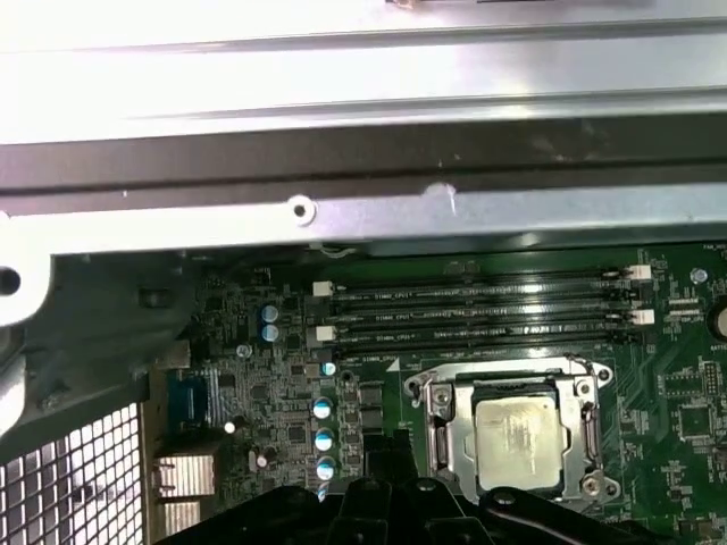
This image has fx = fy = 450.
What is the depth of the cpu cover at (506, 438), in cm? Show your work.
Physical size ≈ 8.3 cm
Edges: (427, 444), (599, 432)
Apparent size = √((599 - 427)² + (444 - 432)²) = 172 px
Distance from the camera = focal length × physical size / apparent size = 450 × 8.3 / 172 = 21.7 cm
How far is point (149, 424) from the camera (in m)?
0.187
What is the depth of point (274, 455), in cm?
21.5
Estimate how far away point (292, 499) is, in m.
0.103
